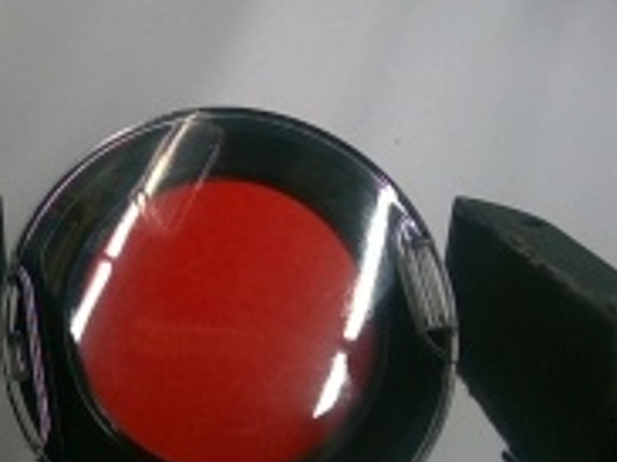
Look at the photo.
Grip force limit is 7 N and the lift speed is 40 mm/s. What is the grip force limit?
The grip force limit is 7 N.
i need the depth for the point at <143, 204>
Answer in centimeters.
8.8 centimeters
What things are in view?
A round black case with a red centre and a clear lid, a dark gripper finger, and a pale grey surface.
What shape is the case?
The case is round.
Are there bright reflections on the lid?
Yes, several white streaks.
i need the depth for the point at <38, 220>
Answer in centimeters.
8.5 centimeters
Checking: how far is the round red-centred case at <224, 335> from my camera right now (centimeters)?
8.6 centimeters
